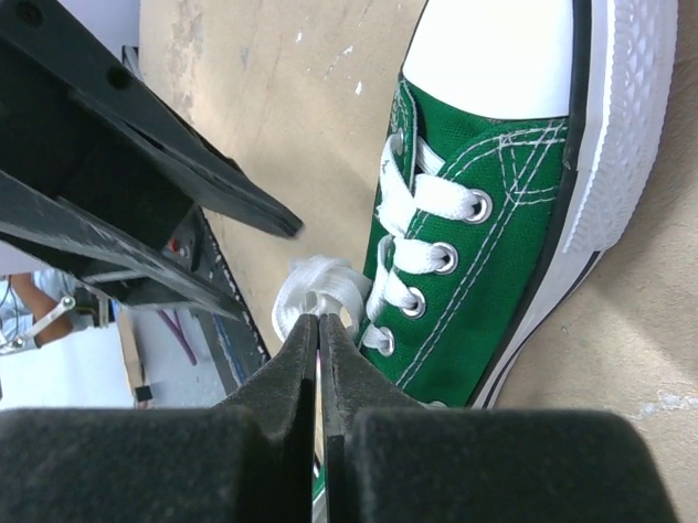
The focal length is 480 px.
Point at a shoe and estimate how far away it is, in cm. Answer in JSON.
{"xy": [530, 94], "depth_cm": 11.8}
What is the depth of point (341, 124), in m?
0.260
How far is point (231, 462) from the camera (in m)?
0.033
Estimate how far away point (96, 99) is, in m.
0.161
